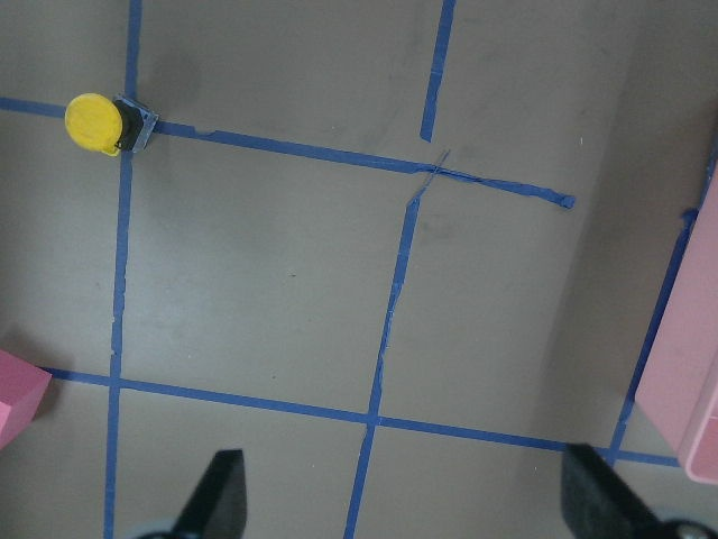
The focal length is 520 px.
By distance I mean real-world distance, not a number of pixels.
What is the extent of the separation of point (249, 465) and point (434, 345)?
216 millimetres

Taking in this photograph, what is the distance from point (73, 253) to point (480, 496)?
17.49 inches

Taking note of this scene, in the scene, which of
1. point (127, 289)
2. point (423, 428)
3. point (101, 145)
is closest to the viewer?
point (101, 145)

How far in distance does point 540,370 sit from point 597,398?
6.3 centimetres

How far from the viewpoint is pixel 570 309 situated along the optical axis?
465mm

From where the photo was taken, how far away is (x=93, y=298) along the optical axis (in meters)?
0.463

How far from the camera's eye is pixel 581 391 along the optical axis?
1.596 feet

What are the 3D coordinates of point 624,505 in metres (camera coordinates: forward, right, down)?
(0.113, 0.057, 0.051)

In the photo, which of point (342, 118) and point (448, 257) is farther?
point (448, 257)

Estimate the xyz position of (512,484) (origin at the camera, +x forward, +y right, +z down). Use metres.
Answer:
(0.512, 0.149, 0.210)

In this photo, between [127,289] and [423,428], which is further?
[423,428]

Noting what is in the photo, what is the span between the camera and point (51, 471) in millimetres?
509

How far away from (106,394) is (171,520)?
0.148m

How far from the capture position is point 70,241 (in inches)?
17.74

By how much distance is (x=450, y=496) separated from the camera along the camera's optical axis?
20.29 inches

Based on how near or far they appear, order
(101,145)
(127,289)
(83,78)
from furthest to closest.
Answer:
(127,289) > (83,78) > (101,145)

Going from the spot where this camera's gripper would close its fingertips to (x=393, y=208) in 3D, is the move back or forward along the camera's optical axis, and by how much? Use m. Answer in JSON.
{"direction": "forward", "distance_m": 0.282}

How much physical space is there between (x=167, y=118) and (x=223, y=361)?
0.216m

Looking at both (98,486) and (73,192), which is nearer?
(73,192)

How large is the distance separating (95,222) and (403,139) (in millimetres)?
271

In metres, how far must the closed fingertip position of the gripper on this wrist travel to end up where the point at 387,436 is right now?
0.353

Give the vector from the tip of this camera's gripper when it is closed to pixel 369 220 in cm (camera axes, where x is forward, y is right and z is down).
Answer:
(28.5, -0.4, -10.1)

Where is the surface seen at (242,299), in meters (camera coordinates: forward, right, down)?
(0.463, -0.104, 0.025)

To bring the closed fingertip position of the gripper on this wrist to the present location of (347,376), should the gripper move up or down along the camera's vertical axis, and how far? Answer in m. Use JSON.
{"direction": "down", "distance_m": 0.040}

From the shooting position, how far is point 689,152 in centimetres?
43.0

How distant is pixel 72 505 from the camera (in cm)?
51.9

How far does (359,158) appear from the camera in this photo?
432 millimetres
